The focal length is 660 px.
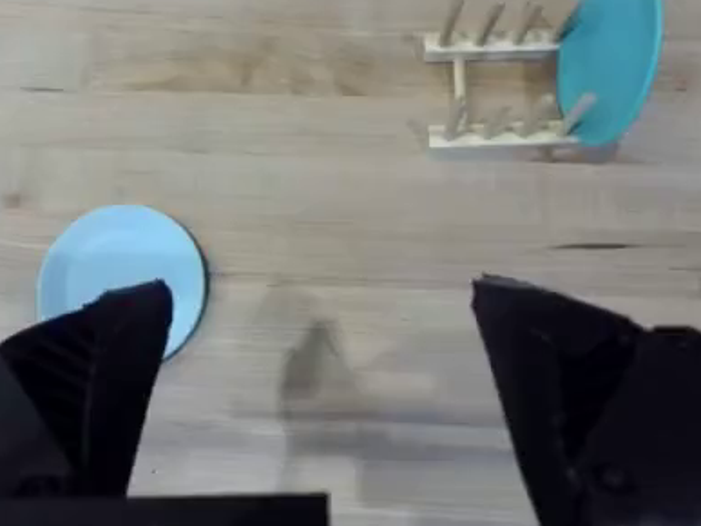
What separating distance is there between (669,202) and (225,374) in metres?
0.320

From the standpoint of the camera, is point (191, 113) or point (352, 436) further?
point (191, 113)

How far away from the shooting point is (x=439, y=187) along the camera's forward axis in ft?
1.506

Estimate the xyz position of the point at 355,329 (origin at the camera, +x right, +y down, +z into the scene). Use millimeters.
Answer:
(3, 44, 443)

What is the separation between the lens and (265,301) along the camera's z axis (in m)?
0.446

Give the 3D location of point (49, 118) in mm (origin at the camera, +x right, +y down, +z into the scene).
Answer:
(-217, -104, 466)

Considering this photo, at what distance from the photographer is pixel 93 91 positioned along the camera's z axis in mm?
469

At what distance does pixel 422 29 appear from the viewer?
0.477m

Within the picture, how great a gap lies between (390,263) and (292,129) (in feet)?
0.385

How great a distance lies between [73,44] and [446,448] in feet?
1.274

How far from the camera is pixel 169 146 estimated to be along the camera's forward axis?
46.3 cm

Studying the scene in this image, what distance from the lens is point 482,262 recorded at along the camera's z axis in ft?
1.479

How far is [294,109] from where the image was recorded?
18.41 inches

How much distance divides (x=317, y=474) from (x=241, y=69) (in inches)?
11.20

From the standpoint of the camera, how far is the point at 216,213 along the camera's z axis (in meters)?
0.456

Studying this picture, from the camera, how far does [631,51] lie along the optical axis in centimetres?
37.9

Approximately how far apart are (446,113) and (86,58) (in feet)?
0.870

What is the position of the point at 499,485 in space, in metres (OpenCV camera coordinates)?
(0.093, 0.140, 0.428)

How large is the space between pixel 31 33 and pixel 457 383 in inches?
15.60

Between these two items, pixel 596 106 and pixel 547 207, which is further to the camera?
pixel 547 207
